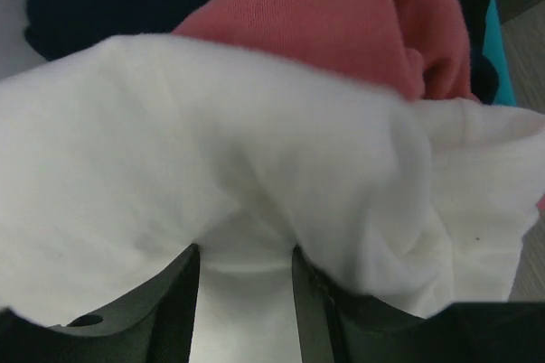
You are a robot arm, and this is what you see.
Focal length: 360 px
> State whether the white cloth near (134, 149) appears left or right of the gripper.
Left.
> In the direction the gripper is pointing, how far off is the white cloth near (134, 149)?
1.9 cm.
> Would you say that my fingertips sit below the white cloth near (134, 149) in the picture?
Yes.
